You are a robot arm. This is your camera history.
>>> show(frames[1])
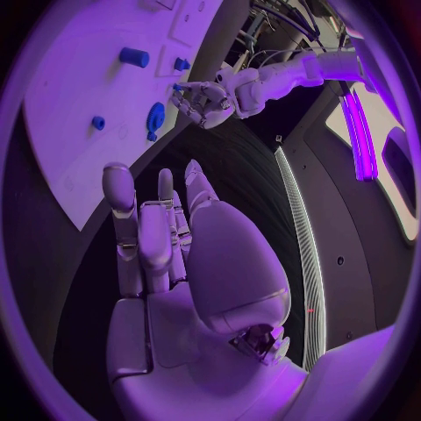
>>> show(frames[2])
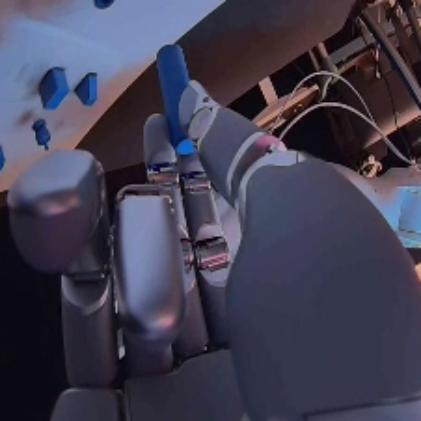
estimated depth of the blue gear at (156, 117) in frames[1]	0.2 metres
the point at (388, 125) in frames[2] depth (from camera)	1.2 metres
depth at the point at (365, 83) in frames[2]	1.2 metres
